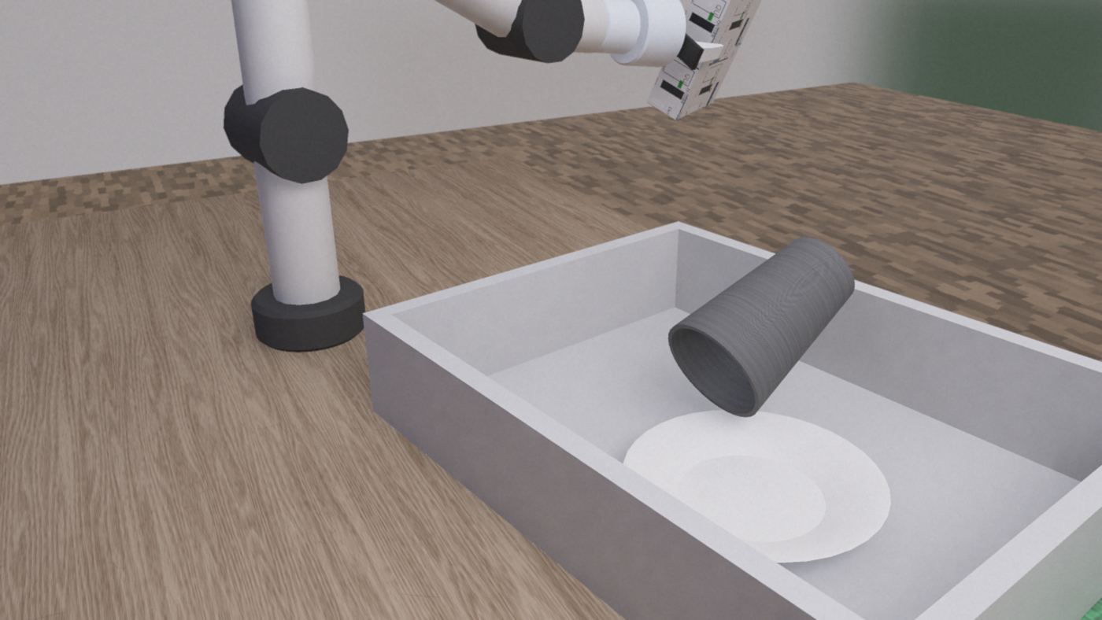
1. How far away does the point at (392, 372) sit from the point where this was shot (inches)?
22.8 inches
2. How far away does the cup @ (761, 325) sit from the point where this was shot (inches)?
21.0 inches
3. How far away does the plate @ (767, 481) sit from the point where this was shot (inches)?
20.8 inches
4. How far away does the point at (366, 358) sit from the point where this was shot (inches)?
27.5 inches
5. How far away does the point at (941, 393) sit from the point where this was shot (inches)?
23.2 inches
